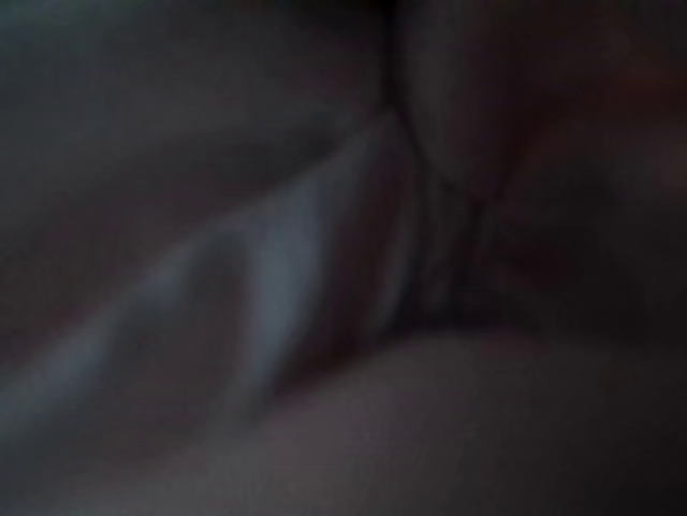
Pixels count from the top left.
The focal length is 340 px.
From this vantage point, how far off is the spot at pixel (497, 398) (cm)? 8.5
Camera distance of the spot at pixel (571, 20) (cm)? 10.3
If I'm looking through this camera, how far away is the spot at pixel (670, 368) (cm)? 8.4
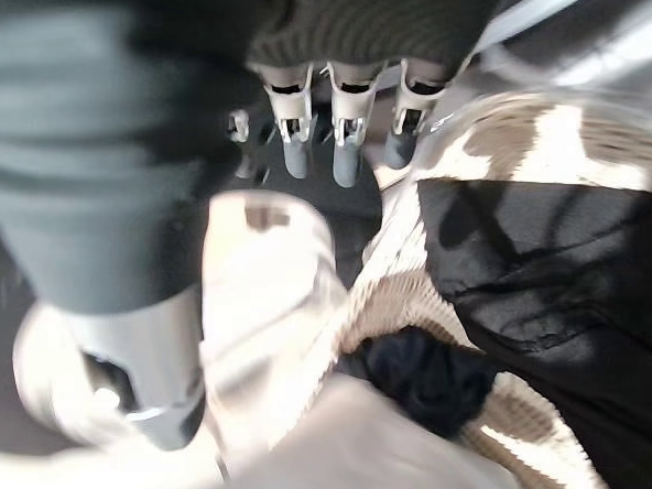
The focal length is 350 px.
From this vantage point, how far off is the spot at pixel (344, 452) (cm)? 19.3
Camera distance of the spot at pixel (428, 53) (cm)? 8.1
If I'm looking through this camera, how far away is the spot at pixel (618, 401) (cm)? 21.7
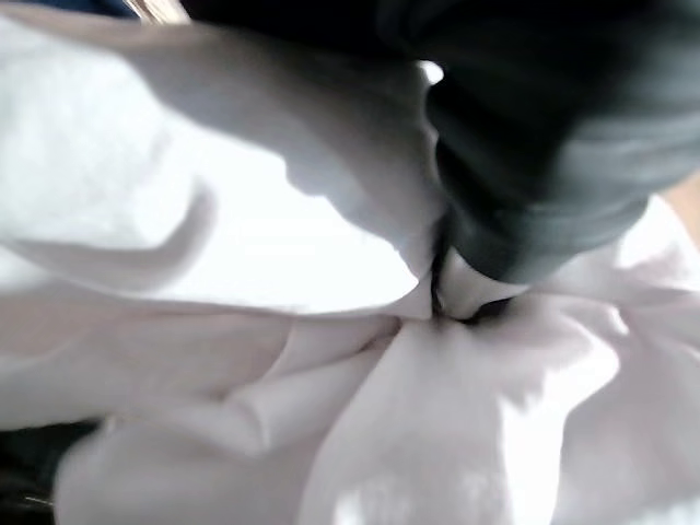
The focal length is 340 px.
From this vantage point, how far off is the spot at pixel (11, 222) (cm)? 7.4
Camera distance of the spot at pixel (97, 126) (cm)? 7.3
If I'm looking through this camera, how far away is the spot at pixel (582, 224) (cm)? 7.2
